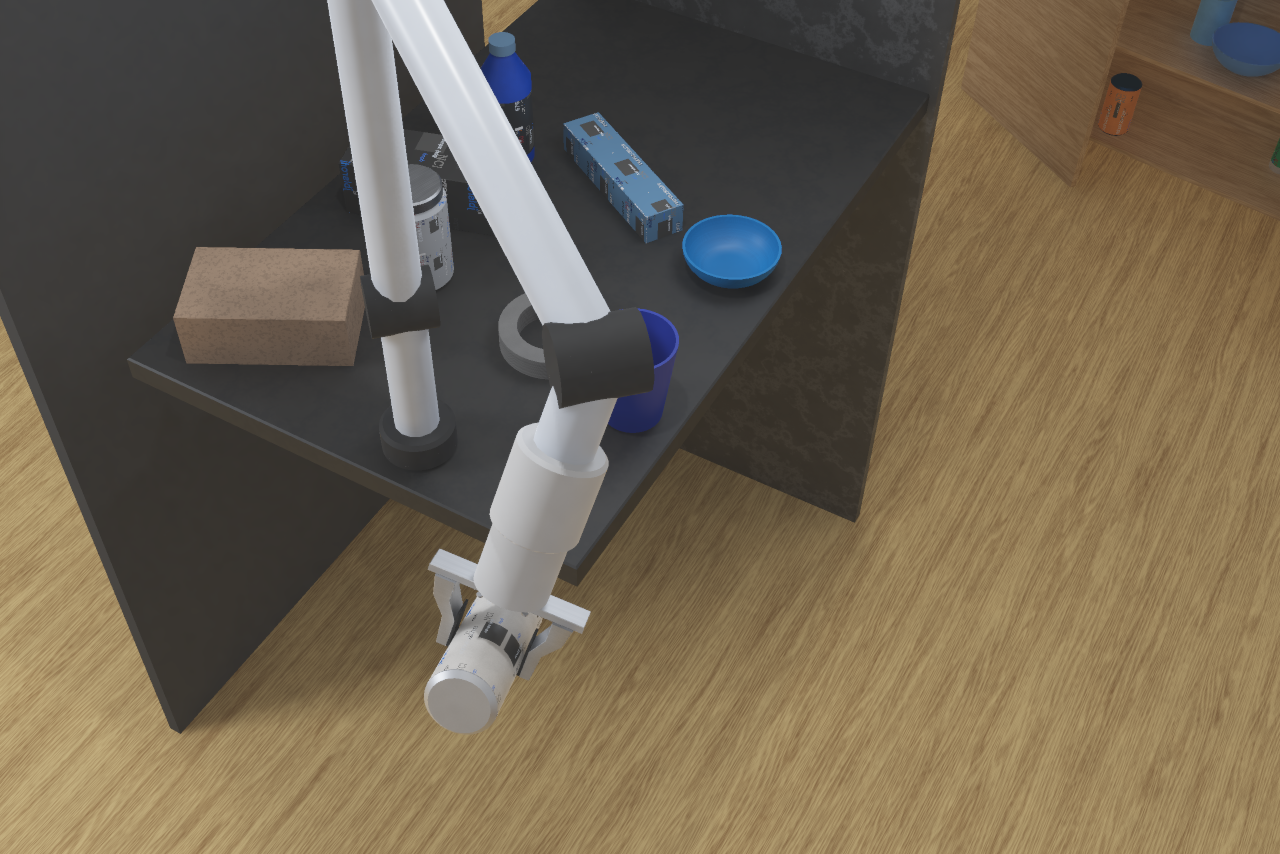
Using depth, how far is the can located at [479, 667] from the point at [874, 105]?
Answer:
1.09 metres.
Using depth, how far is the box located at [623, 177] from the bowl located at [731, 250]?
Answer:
0.15 metres.
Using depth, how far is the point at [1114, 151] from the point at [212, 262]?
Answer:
2.27 metres.
